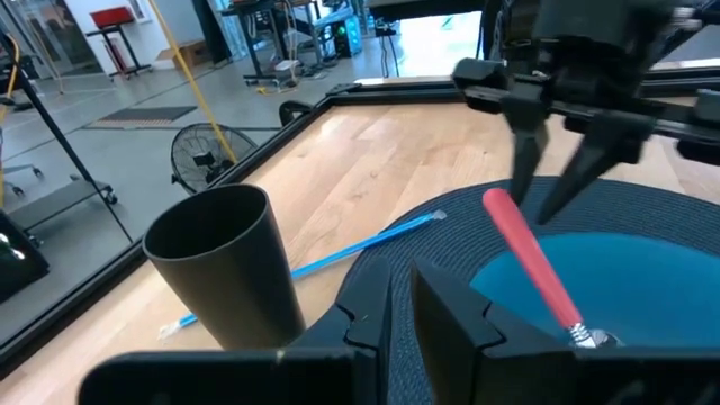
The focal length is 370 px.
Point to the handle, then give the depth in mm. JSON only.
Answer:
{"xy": [531, 266], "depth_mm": 218}

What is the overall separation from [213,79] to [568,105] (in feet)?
18.97

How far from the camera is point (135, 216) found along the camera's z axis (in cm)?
235.0

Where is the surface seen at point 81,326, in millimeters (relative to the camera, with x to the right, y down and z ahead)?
(-272, 116, 349)

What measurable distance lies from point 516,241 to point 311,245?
0.23 meters

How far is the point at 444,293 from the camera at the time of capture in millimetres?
80

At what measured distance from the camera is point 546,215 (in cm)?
24.3

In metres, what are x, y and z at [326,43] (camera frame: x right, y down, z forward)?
(-0.483, -2.187, 4.861)

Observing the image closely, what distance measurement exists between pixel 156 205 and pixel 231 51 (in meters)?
4.31

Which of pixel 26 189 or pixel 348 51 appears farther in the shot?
pixel 348 51

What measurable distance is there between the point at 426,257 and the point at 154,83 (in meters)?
6.58

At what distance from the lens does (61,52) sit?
5612 mm

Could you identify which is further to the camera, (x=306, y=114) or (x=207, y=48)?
(x=207, y=48)

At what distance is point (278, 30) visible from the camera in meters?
4.63

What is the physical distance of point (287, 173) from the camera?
544mm

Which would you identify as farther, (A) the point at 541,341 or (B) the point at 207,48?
(B) the point at 207,48

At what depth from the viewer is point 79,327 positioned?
34.8 centimetres

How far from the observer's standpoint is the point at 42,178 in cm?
330.3
